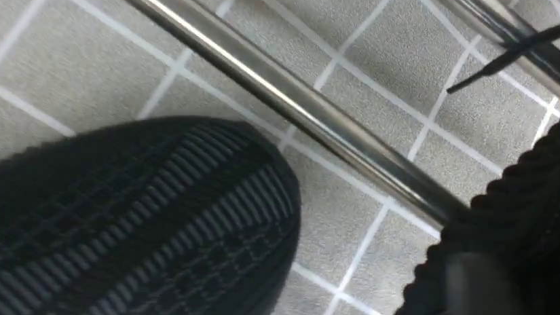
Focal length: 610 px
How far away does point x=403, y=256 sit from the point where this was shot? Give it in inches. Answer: Somewhere near 9.3in.
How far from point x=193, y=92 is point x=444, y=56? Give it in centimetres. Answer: Looks like 10.6cm.
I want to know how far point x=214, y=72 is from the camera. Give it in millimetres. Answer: 232mm.
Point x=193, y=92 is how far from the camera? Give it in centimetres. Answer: Somewhere near 22.9cm.
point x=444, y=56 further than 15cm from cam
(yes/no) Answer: yes
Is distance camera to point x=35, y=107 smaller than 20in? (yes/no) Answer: yes
